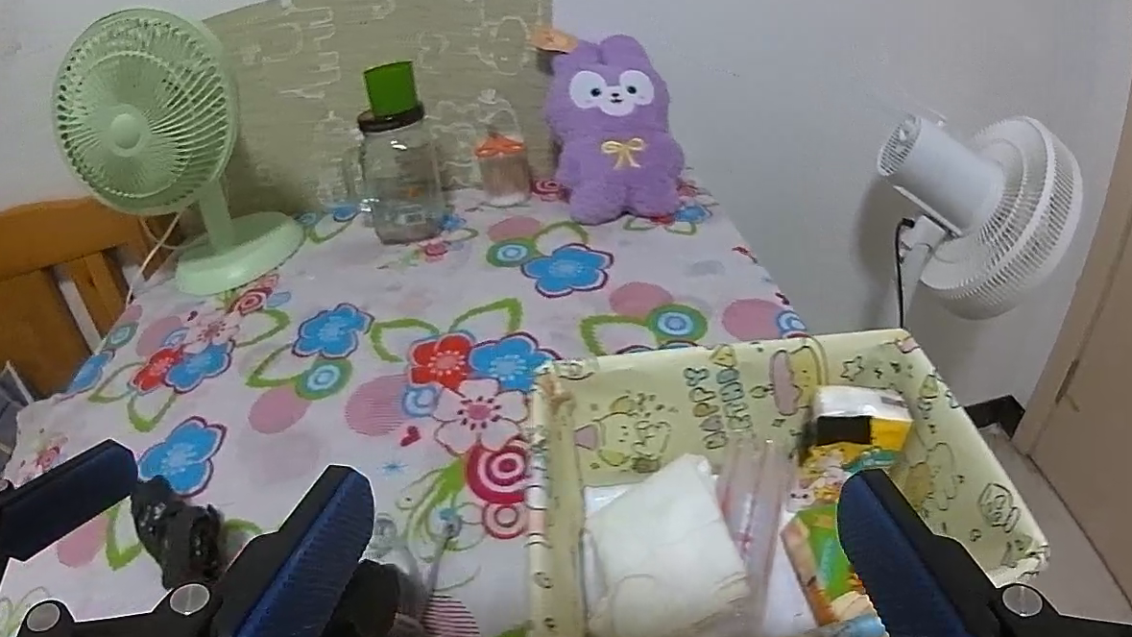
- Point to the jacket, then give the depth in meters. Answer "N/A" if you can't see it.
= N/A
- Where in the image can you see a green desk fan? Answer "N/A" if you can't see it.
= column 158, row 141
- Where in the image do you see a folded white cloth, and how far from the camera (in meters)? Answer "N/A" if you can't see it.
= column 667, row 554, 0.236 meters
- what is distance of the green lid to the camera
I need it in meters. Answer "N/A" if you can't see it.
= 0.529
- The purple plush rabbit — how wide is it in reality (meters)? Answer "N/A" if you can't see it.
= 0.126
